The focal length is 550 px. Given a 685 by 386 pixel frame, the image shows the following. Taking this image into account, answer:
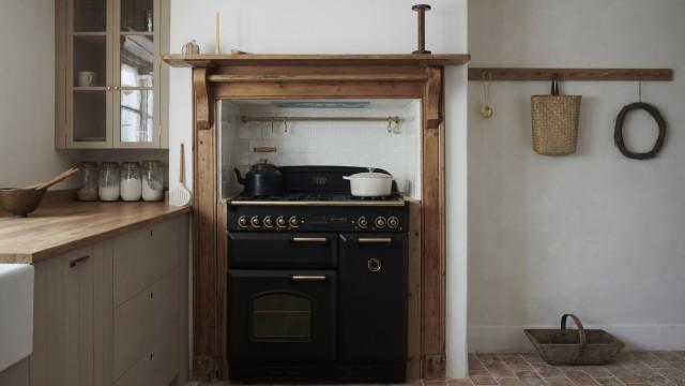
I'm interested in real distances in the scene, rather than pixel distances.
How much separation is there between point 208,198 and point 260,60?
78cm

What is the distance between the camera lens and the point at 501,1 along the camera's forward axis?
11.4 feet

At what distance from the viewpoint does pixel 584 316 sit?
3.54 m

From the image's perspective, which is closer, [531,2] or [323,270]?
[323,270]

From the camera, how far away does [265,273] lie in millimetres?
2852

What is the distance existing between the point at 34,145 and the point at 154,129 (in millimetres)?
639

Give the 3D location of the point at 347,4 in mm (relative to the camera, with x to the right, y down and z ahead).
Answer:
(26, -1015, 2990)

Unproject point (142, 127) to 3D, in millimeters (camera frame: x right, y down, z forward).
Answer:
(-1163, -383, 3223)

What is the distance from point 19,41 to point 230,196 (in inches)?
53.2

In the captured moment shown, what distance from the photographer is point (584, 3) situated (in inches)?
137

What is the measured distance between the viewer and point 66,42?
319 cm

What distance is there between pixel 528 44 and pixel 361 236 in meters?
1.70

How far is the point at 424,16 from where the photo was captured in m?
2.90

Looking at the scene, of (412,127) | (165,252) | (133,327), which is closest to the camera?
(133,327)

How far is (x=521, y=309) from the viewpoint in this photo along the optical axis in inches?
139

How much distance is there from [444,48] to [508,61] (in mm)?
710

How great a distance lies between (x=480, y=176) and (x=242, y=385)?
188 cm

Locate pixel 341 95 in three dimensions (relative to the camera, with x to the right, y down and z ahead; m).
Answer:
(0.00, -0.52, 2.94)

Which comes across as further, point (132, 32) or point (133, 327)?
point (132, 32)

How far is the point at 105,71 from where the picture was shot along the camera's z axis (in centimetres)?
321

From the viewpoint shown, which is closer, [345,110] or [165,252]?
[165,252]

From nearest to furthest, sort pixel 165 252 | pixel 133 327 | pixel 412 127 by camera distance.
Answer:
pixel 133 327 → pixel 165 252 → pixel 412 127

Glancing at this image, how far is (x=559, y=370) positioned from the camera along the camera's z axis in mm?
3111
